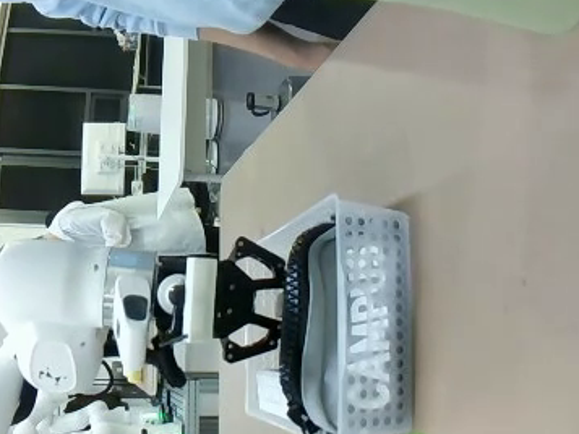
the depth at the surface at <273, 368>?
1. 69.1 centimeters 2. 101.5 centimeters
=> 1.
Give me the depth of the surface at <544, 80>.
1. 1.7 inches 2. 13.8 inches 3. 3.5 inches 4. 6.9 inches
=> 2.
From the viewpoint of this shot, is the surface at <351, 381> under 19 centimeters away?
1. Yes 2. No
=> 2.
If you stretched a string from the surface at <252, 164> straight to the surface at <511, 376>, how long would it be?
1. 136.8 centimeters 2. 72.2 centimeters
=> 2.
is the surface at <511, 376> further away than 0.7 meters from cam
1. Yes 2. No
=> 2.
